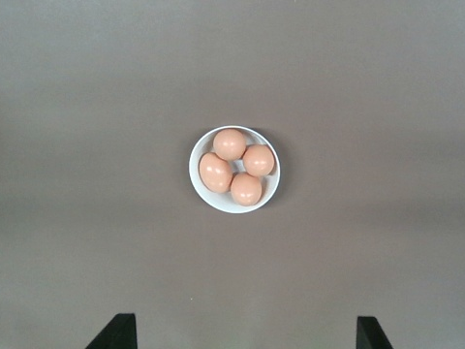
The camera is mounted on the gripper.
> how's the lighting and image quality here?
Fairly even, soft lighting; a bit low-res but clear enough.
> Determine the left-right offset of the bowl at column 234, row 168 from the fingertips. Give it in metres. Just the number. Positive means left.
0.041
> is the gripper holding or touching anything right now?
No, nothing visible between the jaws.
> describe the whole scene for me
A small white round bowl sits near the middle of a plain grey-brown surface, with four light brown, egg-like objects in it. The dark tips of the gripper show at the bottom edge of the frame. Nothing else is on the surface.
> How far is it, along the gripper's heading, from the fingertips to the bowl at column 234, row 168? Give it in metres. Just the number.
0.364
